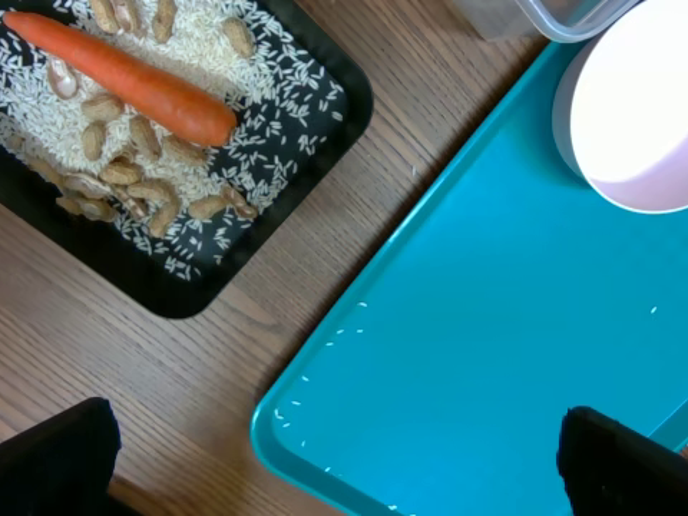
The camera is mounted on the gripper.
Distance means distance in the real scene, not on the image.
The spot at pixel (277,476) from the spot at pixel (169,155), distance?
0.262 m
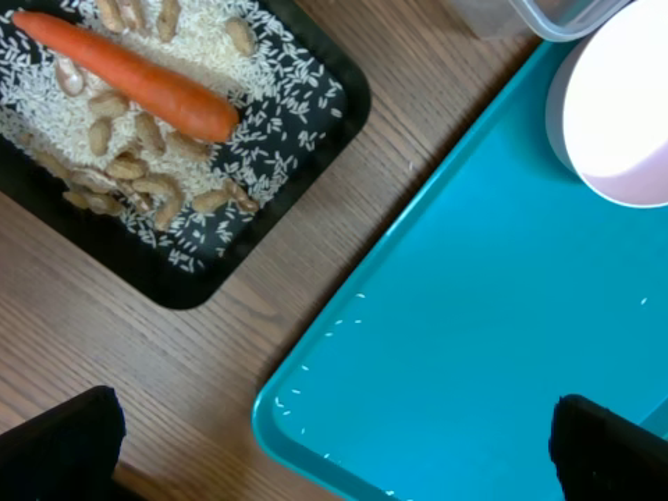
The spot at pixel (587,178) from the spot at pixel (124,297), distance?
0.322 m
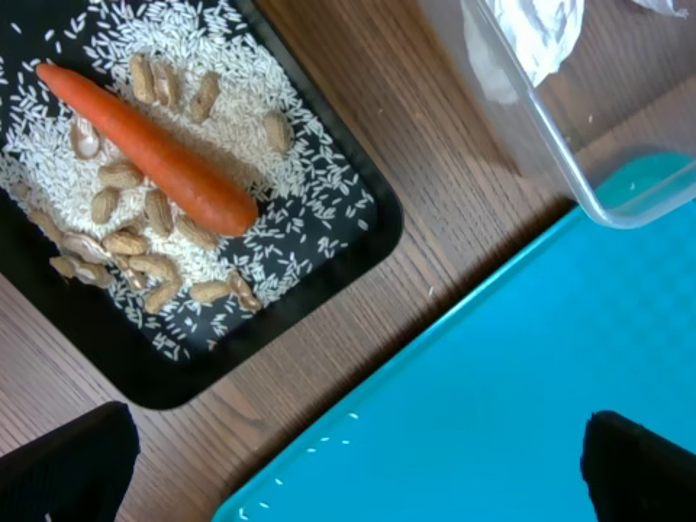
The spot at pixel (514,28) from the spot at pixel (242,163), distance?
0.161 m
